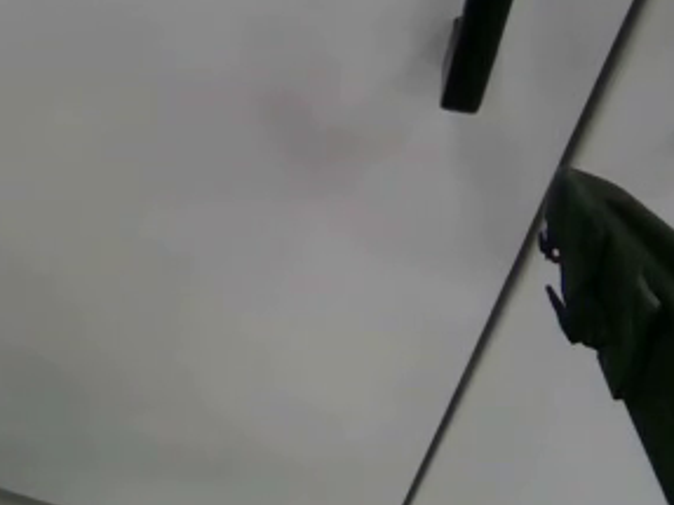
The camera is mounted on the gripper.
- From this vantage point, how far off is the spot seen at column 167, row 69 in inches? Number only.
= 9.9
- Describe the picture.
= A tilted close-up shows a smooth pale grey surface crossed by a thin dark diagonal line, with a dark bar-like piece at the top and a dark, irregular part at the right edge.
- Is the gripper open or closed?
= It's hard to tell, because only one dark gripper-like part is clearly in view at the right edge.
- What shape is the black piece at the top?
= It is a narrow, straight-sided bar, roughly rectangular.
